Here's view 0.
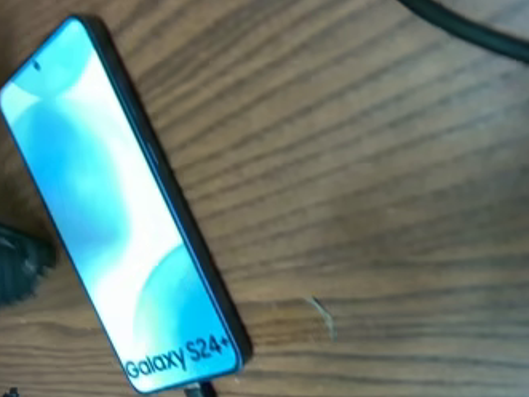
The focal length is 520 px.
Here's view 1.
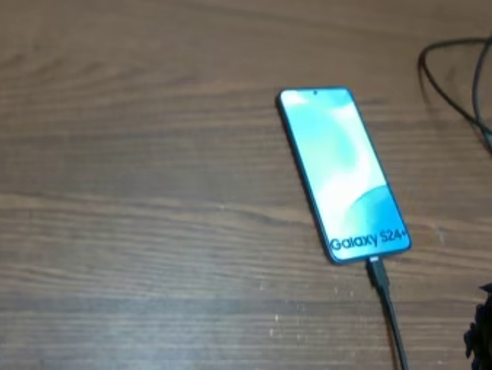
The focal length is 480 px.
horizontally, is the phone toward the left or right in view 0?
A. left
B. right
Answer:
A
